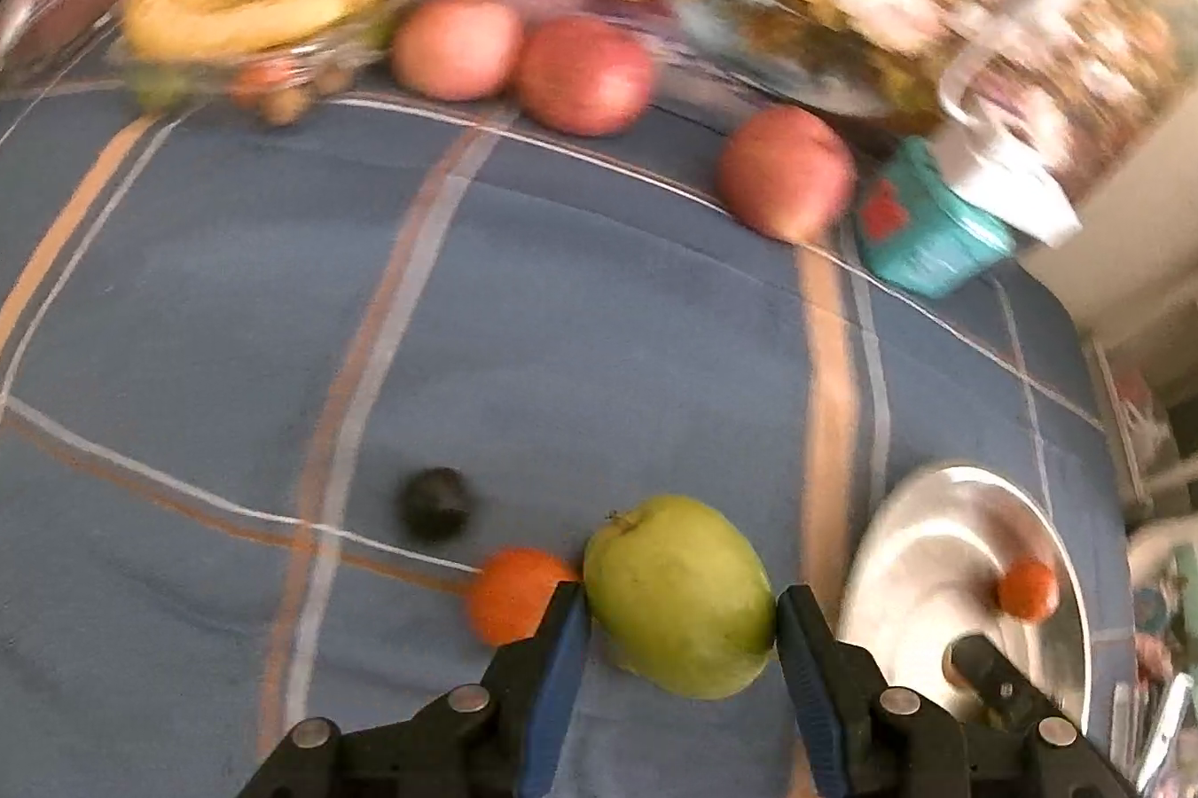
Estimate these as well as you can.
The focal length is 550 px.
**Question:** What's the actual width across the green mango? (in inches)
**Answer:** 1.4in.

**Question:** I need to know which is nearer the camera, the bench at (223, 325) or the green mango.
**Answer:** The green mango.

